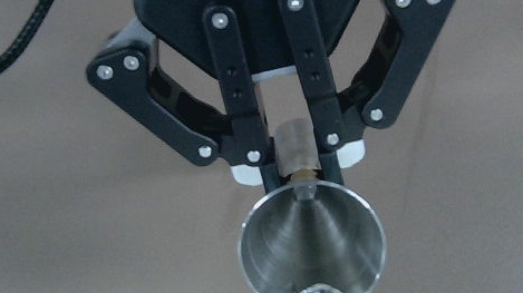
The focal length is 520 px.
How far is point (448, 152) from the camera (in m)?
0.361
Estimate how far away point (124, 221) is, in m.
0.365
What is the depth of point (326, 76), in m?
0.176
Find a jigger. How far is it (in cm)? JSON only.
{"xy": [311, 232], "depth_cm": 19.6}
